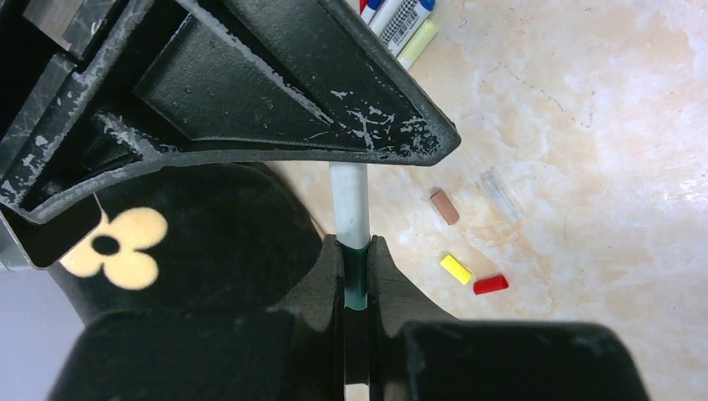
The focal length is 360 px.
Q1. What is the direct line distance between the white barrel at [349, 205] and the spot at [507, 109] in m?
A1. 0.190 m

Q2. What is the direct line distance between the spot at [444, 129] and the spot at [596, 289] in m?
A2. 0.254 m

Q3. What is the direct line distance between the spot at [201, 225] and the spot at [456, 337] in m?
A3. 0.369 m

